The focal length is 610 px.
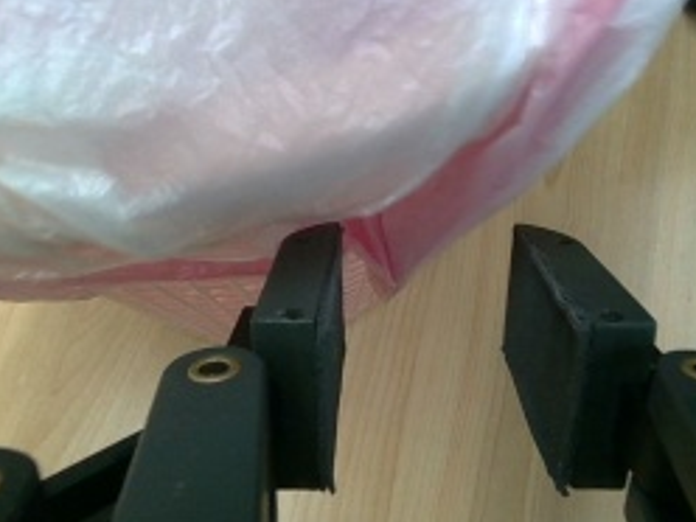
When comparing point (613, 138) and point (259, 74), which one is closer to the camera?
point (259, 74)

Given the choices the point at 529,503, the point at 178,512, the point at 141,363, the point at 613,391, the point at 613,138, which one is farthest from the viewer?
the point at 613,138

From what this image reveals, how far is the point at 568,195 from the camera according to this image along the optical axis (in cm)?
34.9

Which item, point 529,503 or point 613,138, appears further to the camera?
point 613,138

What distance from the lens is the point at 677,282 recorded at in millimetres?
327

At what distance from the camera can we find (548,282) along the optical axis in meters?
0.09

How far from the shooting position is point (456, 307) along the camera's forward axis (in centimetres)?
32.8

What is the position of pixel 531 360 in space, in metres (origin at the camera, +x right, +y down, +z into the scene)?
(0.032, 0.017, 0.103)

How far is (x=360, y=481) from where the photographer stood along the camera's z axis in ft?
0.98

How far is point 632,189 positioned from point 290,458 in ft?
1.07

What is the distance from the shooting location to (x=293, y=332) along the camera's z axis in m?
0.08

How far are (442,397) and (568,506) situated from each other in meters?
0.08

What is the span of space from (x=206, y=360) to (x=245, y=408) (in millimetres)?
13

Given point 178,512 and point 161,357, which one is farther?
point 161,357

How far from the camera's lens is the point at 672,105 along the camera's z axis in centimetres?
36.9

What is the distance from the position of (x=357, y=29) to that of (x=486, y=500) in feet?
0.84

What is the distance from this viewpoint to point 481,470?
0.974ft

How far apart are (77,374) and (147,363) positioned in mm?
36

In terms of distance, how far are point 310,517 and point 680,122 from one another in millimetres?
315

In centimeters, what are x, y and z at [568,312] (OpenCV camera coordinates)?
(3.1, 0.7, 8.4)

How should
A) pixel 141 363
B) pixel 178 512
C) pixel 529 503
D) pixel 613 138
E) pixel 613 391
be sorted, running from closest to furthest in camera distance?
1. pixel 178 512
2. pixel 613 391
3. pixel 529 503
4. pixel 141 363
5. pixel 613 138

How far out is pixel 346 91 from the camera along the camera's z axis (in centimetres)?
9.7

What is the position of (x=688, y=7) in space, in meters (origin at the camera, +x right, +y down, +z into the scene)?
(0.227, -0.169, 0.395)
